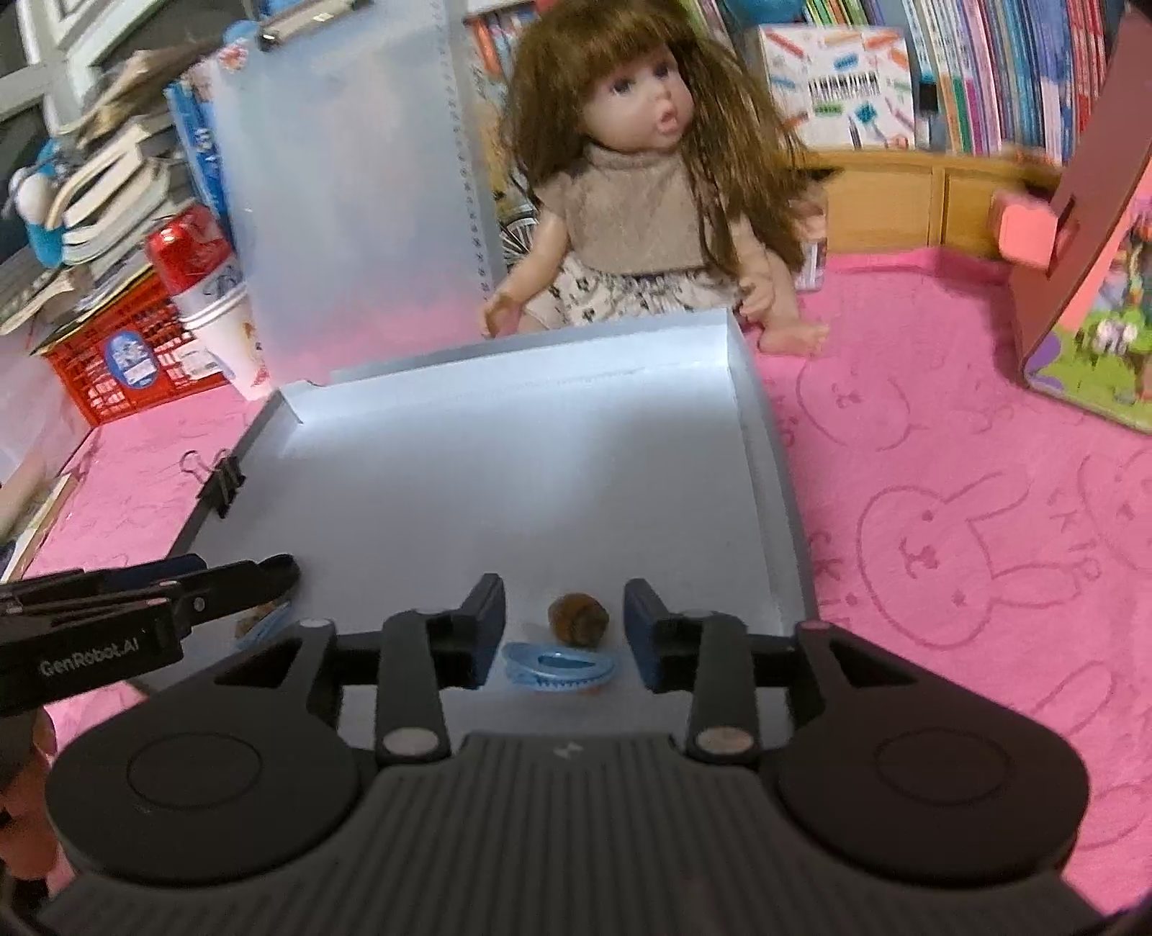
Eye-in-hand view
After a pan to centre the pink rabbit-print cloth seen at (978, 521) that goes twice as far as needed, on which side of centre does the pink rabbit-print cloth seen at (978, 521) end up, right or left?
left

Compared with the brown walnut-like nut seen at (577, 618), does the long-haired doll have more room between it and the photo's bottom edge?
yes

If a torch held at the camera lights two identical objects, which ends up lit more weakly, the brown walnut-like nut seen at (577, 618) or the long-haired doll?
the long-haired doll

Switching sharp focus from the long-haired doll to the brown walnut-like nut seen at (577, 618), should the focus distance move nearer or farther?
nearer

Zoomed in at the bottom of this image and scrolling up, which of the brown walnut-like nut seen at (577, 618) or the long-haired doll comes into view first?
the brown walnut-like nut

